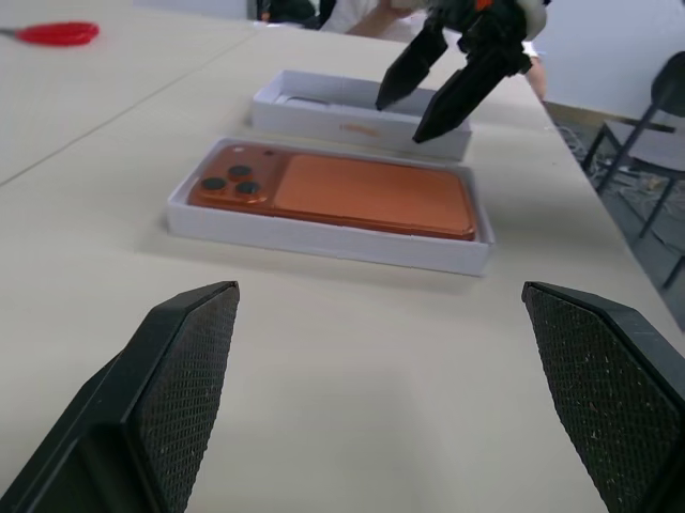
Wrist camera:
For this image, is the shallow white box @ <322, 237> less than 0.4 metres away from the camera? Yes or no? Yes.
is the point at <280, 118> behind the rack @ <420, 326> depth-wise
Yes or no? No rack in view, so I can't say.
